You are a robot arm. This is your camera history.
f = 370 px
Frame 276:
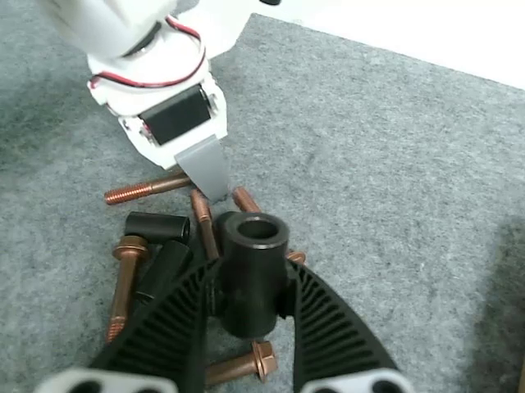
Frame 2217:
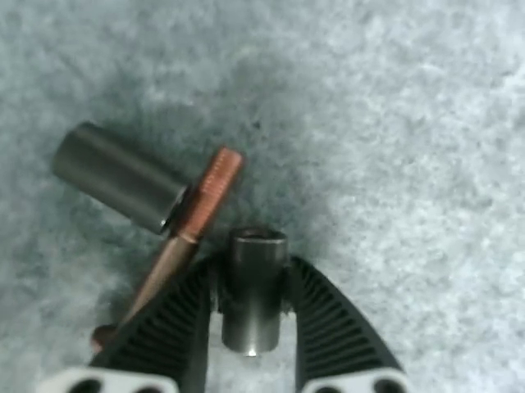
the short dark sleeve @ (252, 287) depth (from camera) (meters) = 0.104
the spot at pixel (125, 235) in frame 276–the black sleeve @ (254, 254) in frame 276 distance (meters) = 0.131
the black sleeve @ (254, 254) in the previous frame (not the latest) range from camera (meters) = 0.105
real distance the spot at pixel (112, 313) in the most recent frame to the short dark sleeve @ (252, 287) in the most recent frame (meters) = 0.048
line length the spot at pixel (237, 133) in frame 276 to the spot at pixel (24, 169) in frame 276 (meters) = 0.147
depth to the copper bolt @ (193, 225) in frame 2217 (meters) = 0.110
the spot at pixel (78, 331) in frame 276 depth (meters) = 0.184
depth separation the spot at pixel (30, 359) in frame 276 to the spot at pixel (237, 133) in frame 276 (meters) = 0.111
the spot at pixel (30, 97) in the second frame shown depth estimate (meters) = 0.109
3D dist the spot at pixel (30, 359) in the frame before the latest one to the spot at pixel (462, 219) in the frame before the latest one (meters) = 0.259
